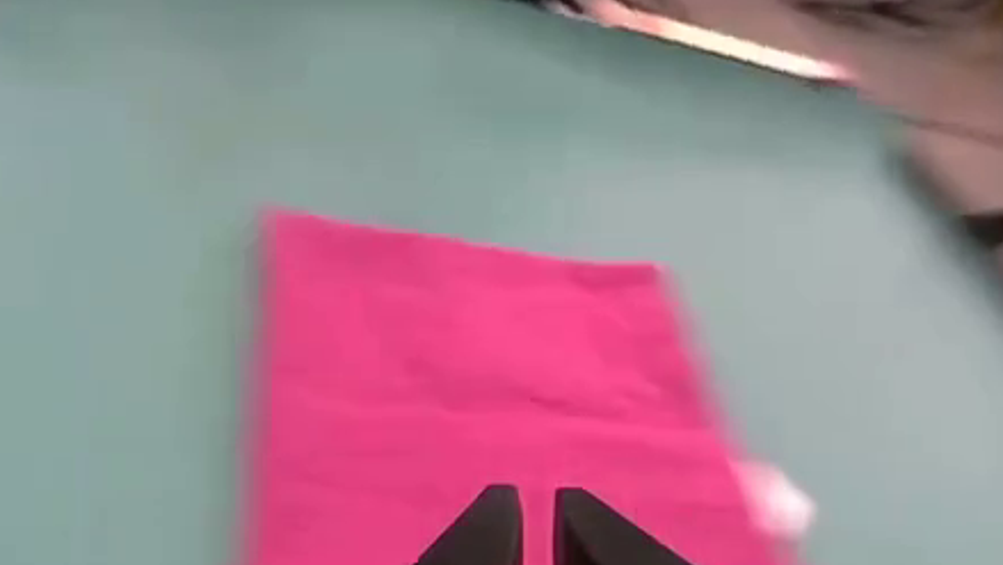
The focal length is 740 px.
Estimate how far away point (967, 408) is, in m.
0.462
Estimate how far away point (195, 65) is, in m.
0.445
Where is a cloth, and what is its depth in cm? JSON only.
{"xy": [471, 367], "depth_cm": 34.9}
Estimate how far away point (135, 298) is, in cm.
32.7
